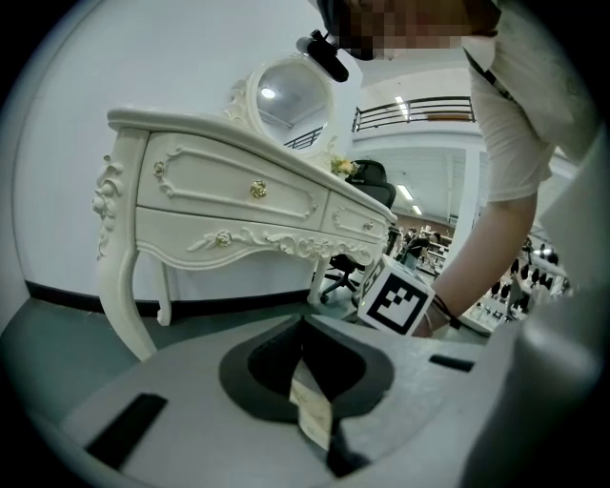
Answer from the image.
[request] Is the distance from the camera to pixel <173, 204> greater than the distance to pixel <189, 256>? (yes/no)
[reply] No.
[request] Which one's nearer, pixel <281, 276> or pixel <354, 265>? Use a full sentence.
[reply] Between pixel <281, 276> and pixel <354, 265>, the one closer to the camera is pixel <281, 276>.
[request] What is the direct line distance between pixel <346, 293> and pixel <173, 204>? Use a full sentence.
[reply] As the crow flies, pixel <346, 293> to pixel <173, 204> is 1.454 m.
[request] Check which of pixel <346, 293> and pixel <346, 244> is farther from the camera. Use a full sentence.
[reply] From the camera's viewpoint, the farther of pixel <346, 293> and pixel <346, 244> is pixel <346, 293>.
